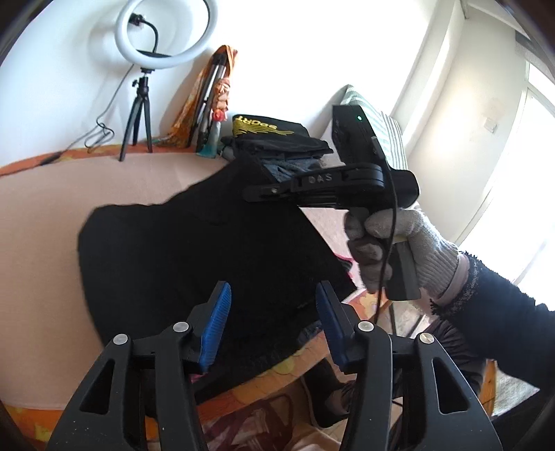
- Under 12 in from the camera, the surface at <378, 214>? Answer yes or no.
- yes
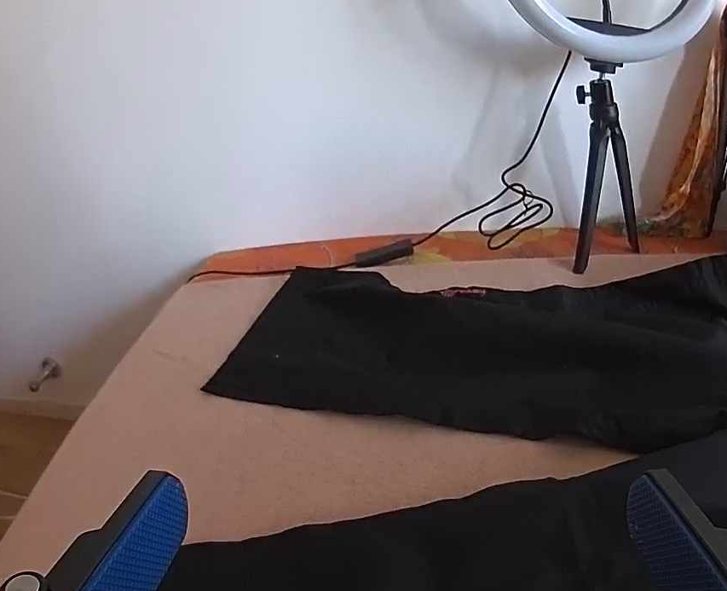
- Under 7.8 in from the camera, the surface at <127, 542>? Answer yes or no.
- yes
